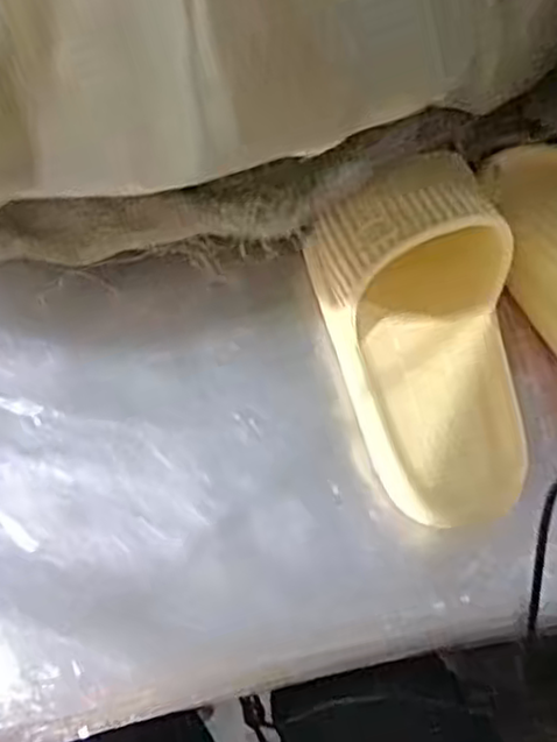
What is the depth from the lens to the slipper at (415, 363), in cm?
47.1
